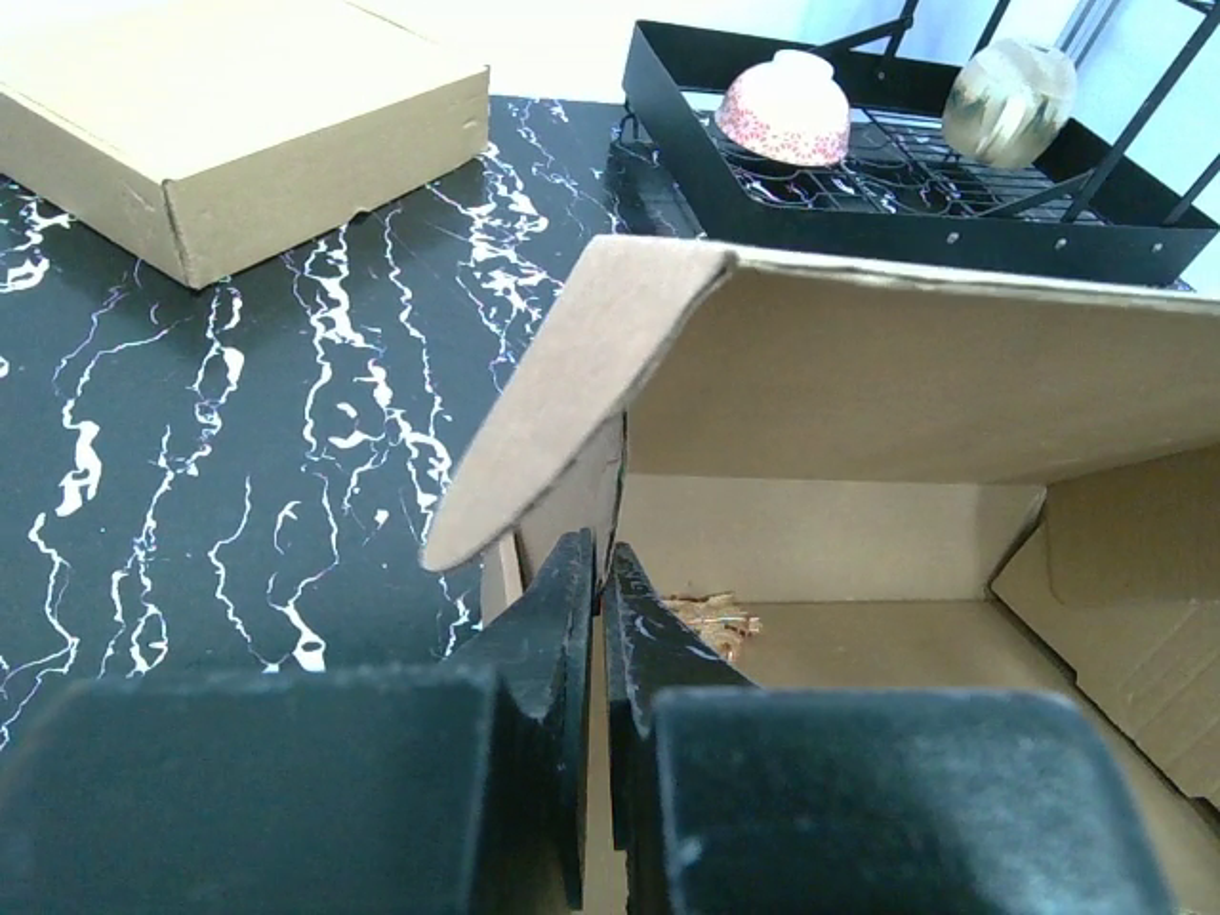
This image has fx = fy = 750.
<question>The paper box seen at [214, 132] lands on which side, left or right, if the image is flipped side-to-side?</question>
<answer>right</answer>
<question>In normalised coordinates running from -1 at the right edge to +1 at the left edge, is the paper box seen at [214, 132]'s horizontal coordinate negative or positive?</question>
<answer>positive</answer>
